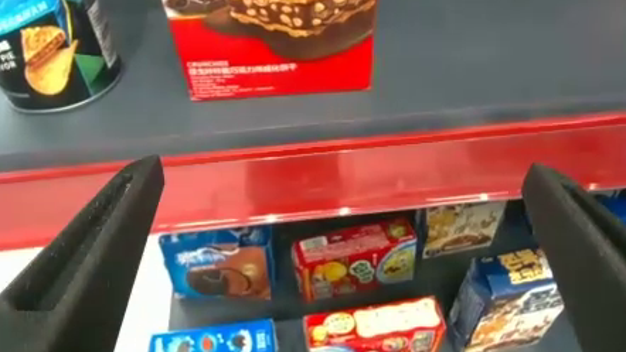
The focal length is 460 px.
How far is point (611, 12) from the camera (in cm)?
28.5
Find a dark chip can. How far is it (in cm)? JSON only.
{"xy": [23, 27], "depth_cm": 20.7}
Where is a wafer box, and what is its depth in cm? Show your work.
Position in the image: (272, 13)
Edge pixels: (170, 21), (374, 21)
Apparent size = 374 − 170 = 204 px
Physical size ≈ 9.3 cm
Depth = focal length × physical size / apparent size = 460 × 9.3 / 204 = 21.0 cm
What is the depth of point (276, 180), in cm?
23.1
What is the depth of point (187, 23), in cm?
20.8
